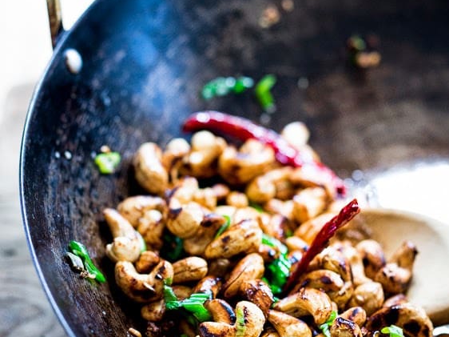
**Question:** Whats the length of the sliced green onion near (225,86)
**Answer:** It's about 2.4 centimeters long.

**Question:** depth of the dried red chili pepper near (262,136)
**Answer:** About 48.9 centimeters.

**Question:** The dried red chili pepper near (262,136) — how long is it?
**Answer:** 7.3 centimeters end to end.

**Question:** I'd like the distance from the camera to the sliced green onion near (225,86).
**Answer:** Close to 50.0 centimeters.

